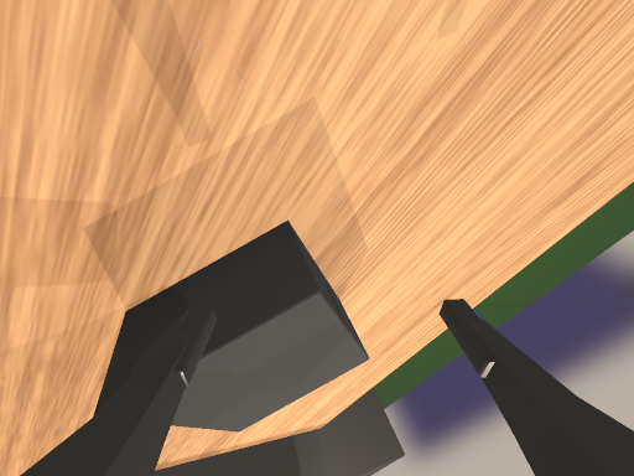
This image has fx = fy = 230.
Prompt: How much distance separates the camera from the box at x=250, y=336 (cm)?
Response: 11.1 cm

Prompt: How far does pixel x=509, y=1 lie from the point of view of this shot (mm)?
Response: 117 mm

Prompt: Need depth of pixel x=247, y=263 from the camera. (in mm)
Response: 139 mm

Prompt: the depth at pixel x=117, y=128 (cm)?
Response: 9.6 cm

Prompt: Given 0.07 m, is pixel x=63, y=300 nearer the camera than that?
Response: no

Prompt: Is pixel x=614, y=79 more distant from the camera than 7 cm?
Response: yes

